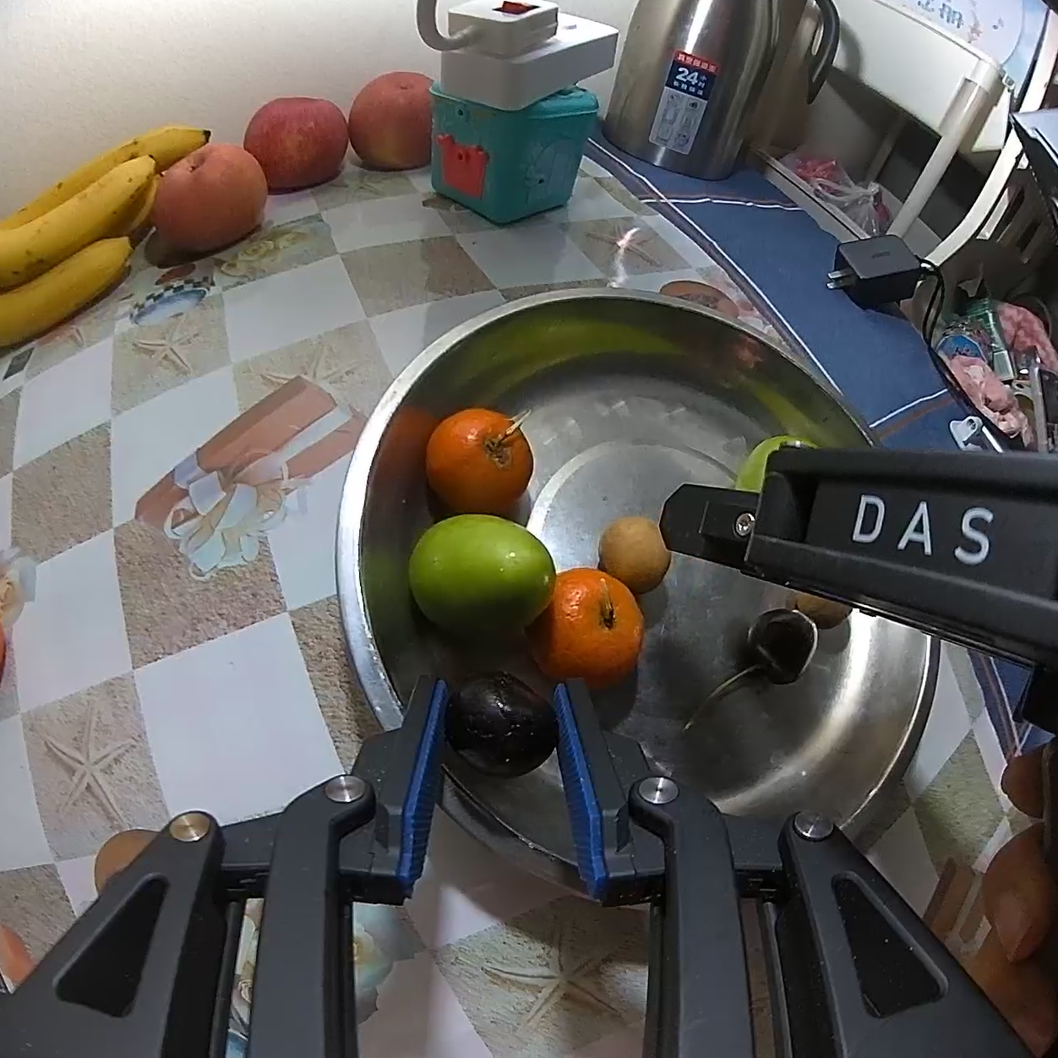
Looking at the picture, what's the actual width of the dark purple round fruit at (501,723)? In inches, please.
1.1
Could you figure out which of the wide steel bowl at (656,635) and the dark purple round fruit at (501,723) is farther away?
wide steel bowl
